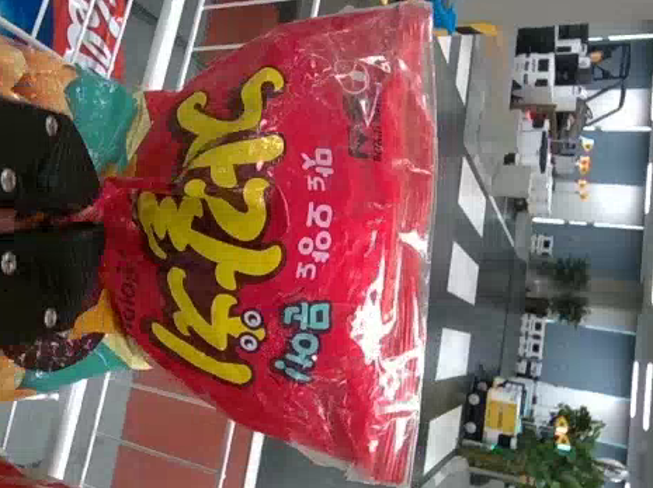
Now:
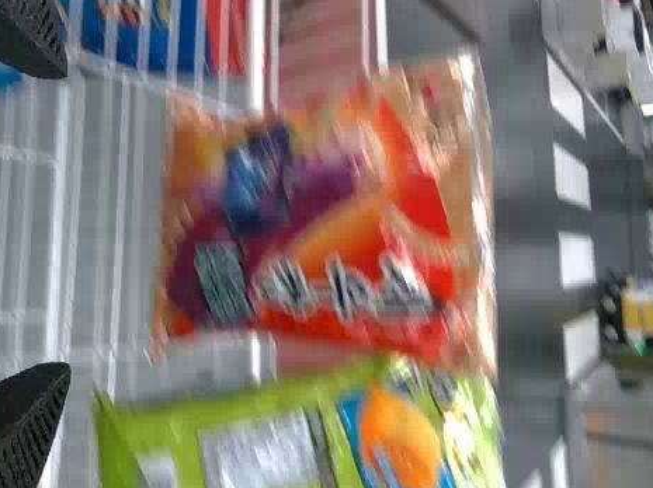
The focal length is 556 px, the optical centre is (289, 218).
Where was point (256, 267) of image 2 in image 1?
out of view
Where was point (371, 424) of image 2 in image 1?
out of view
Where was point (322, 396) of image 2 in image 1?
out of view
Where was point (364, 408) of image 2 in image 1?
out of view
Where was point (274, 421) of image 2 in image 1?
out of view
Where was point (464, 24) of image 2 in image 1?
hidden
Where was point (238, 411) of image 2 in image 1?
out of view
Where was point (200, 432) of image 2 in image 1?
out of view
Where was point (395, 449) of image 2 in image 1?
out of view
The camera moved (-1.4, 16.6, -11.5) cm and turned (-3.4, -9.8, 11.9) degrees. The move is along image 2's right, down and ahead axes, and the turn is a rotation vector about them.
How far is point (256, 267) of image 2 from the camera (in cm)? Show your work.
Same point in image 1: out of view, so can't triangulate
Depth ≈ 29.0 cm
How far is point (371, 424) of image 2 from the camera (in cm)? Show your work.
Same point in image 1: out of view, so can't triangulate
Depth ≈ 28.8 cm
